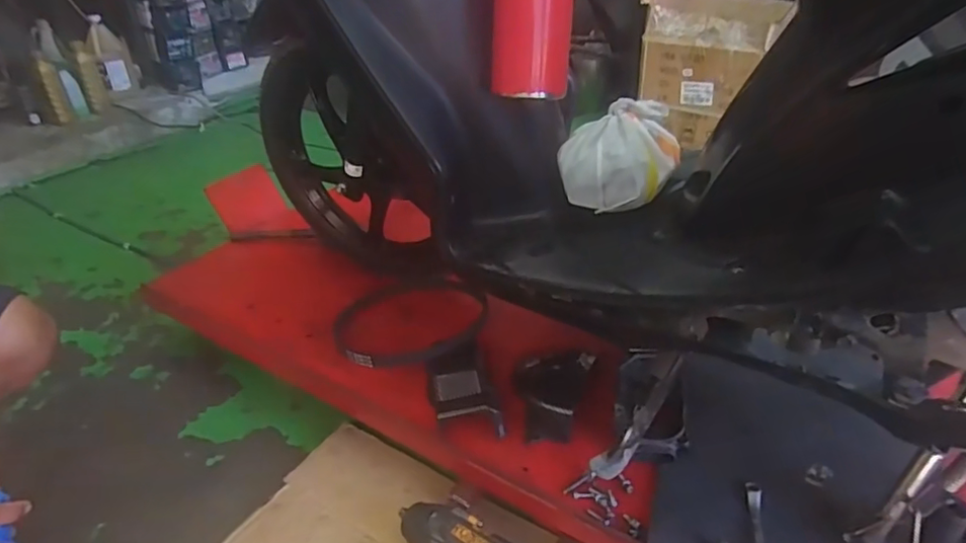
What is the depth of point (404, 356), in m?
0.962
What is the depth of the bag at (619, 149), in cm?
77.1
